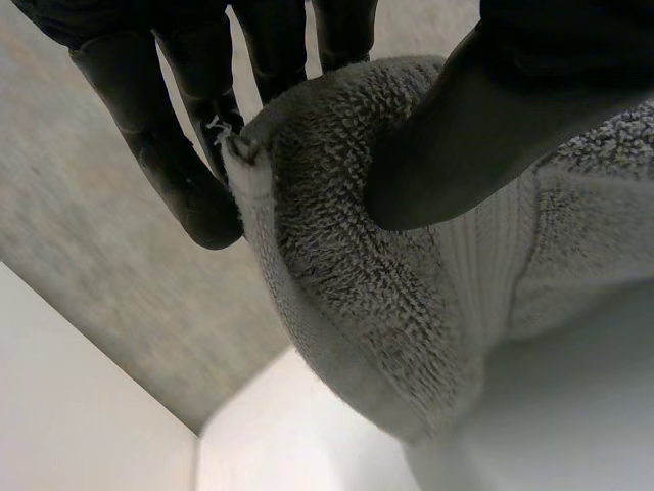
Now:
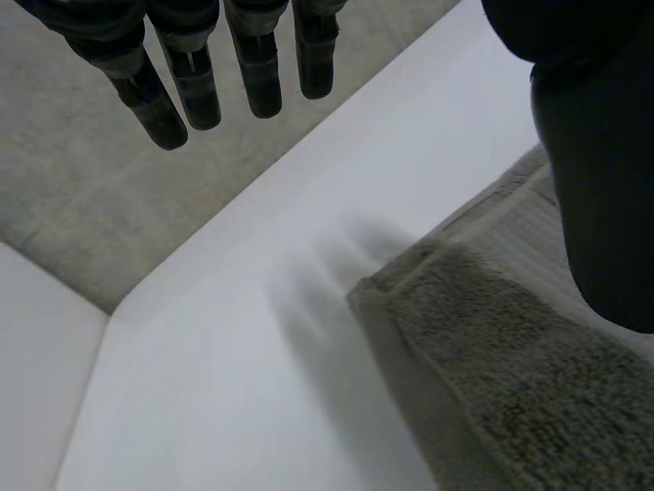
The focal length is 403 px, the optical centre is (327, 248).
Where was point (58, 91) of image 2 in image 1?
[183, 265]
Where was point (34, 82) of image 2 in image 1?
[168, 260]
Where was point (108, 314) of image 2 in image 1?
[196, 434]
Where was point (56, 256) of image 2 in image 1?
[163, 385]
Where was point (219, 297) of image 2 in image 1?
[307, 432]
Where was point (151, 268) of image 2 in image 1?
[232, 395]
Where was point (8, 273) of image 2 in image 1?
[135, 403]
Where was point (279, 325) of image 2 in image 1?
[364, 462]
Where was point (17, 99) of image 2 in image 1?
[156, 272]
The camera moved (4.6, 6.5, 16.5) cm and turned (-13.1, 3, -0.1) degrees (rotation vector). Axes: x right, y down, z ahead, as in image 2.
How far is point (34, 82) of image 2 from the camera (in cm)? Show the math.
Same point in image 1: (168, 260)
Lens distortion: small
Corrected for the turn = (168, 260) rotated by (13.1, -3, 0.1) degrees = (140, 166)
Disparity in x = 140 − 34 = 106 px
Pixels from centre = 140 − 327 = -187 px
Depth = (focal length × move right − pixels from centre × move ahead) ÷ disparity = (403 × 4.6 − (-187) × 16.5) ÷ 106 = (1853.8 − (-3085.5)) ÷ 106 = 4939.3 ÷ 106 = 46.6 cm
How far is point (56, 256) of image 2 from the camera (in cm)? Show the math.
Same point in image 1: (163, 385)
Lens distortion: small
Corrected for the turn = (163, 385) rotated by (13.1, -3, 0.1) degrees = (146, 290)
Disparity in x = 146 − 56 = 90 px
Pixels from centre = 146 − 327 = -181 px
Depth = (focal length × move right − pixels from centre × move ahead) ÷ disparity = (403 × 4.6 − (-181) × 16.5) ÷ 90 = (1853.8 − (-2986.5)) ÷ 90 = 4840.3 ÷ 90 = 53.8 cm
